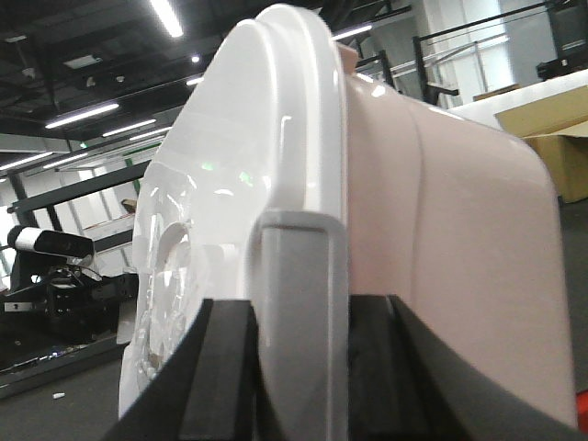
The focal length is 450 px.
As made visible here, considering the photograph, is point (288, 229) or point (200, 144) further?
point (200, 144)

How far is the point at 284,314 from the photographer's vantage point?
97mm

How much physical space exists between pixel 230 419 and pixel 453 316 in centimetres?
9.6

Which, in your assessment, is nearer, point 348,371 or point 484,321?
point 348,371

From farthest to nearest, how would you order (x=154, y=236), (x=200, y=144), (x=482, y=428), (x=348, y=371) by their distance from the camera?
1. (x=154, y=236)
2. (x=200, y=144)
3. (x=348, y=371)
4. (x=482, y=428)

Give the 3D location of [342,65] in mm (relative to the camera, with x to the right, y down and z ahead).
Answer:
(13, -39, 131)

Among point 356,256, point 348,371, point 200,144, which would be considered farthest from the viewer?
point 200,144

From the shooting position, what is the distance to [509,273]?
15.3cm

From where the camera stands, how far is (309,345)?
0.316ft

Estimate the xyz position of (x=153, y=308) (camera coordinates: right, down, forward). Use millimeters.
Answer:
(-72, 53, 230)

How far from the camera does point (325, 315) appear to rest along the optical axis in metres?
0.098

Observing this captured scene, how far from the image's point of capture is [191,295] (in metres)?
0.176

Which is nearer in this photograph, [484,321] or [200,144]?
[484,321]

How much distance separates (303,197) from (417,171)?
45mm

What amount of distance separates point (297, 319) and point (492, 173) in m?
0.093

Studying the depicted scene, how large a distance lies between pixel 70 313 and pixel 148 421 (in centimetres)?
42.1

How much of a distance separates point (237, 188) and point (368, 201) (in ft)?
0.139

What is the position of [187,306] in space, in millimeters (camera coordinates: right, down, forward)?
(-43, 41, 181)

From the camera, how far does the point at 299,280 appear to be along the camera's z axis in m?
0.099

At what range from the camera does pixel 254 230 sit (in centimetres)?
11.3

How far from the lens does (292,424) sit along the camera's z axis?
0.093 metres

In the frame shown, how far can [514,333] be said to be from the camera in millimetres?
153

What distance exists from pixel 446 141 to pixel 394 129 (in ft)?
0.068
